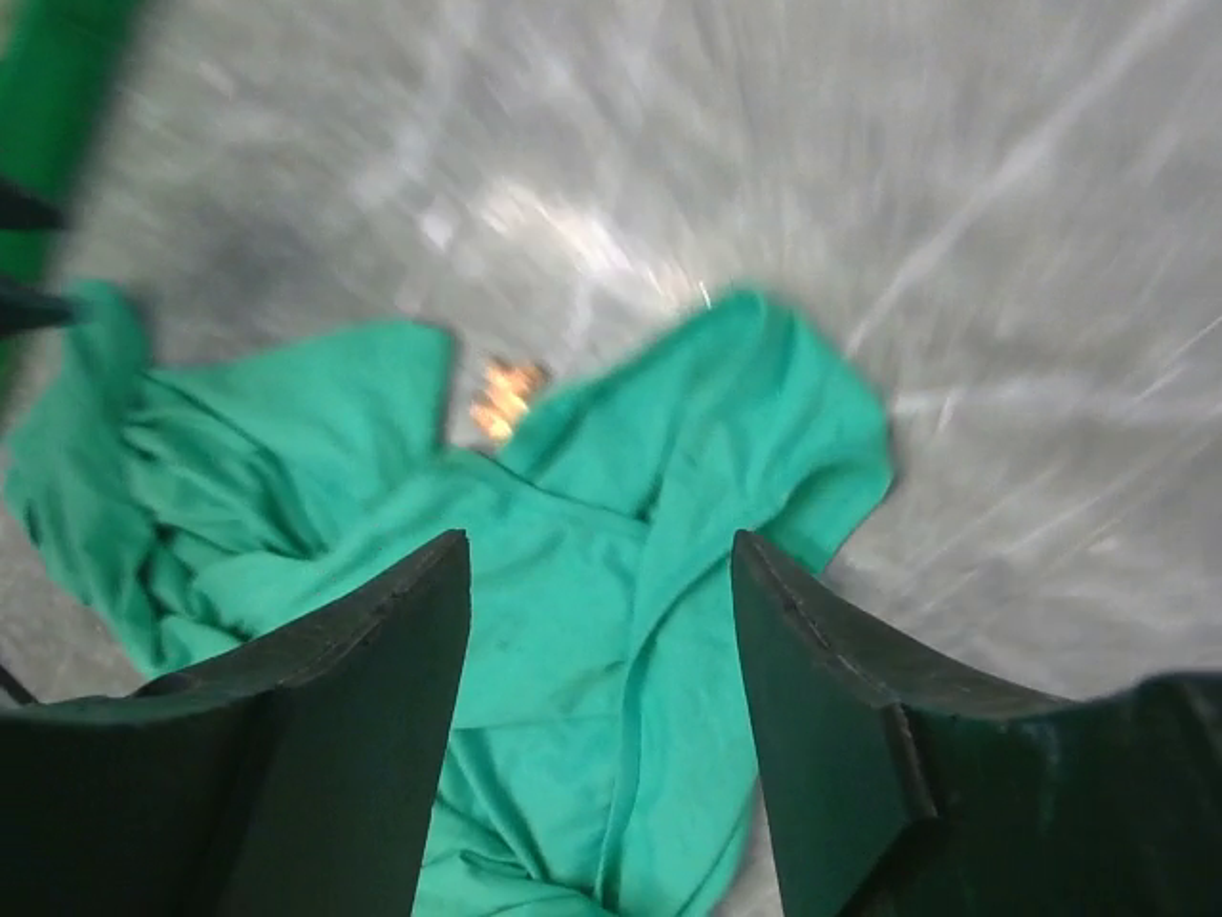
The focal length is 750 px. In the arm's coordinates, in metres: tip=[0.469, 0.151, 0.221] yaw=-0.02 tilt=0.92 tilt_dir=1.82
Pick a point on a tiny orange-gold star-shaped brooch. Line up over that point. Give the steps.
Tiny orange-gold star-shaped brooch: pixel (510, 383)
Where the gripper would land: (758, 497)
Offset right in the image ≈ -0.123 m
Offset up in the image ≈ 0.053 m
Image right, in the arm's axes = (cos(yaw), sin(yaw)) = (cos(-0.02), sin(-0.02)) = (1.000, -0.020)
Image up, in the arm's axes = (-sin(yaw), cos(yaw)) = (0.020, 1.000)
Move = offset right × image right + offset up × image up = -0.123 × (1.000, -0.020) + 0.053 × (0.020, 1.000) = (-0.122, 0.055) m
Target = tip + move = (0.469, 0.151) + (-0.122, 0.055) = (0.347, 0.206) m
Length of the move = √((-0.122)² + 0.055²) = 0.134 m
Lined up to begin with (within 0.02 m)? 0.134 ≥ 0.02, so no
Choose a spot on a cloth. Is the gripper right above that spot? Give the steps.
Cloth: pixel (205, 505)
Where the gripper would land: (758, 497)
Offset right in the image ≈ -0.294 m
Offset up in the image ≈ -0.009 m
Image right, in the arm's axes = (cos(yaw), sin(yaw)) = (cos(-0.02), sin(-0.02)) = (1.000, -0.020)
Image up, in the arm's axes = (-sin(yaw), cos(yaw)) = (0.020, 1.000)
Move = offset right × image right + offset up × image up = -0.294 × (1.000, -0.020) + (-0.009) × (0.020, 1.000) = (-0.294, -0.003) m
Target = tip + move = (0.469, 0.151) + (-0.294, -0.003) = (0.175, 0.148) m
Length of the move = √((-0.294)² + (-0.003)²) = 0.294 m
Lined up (within 0.02 m)? 0.294 ≥ 0.02, so no
